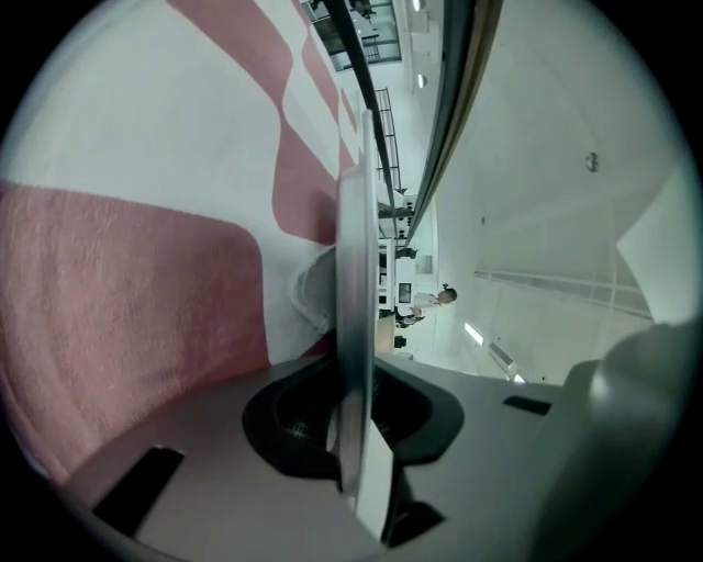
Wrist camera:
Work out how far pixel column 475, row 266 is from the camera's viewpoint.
It's about 459.3 centimeters away.
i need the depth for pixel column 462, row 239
I'd say 467.1 centimeters.
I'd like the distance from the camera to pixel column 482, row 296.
It's 419.0 centimeters away.
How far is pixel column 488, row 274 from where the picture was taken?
Pixel column 488, row 274 sits about 379.8 centimeters away.
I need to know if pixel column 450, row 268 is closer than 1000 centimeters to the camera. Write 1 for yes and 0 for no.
1
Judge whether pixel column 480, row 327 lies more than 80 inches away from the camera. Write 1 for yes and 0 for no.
1
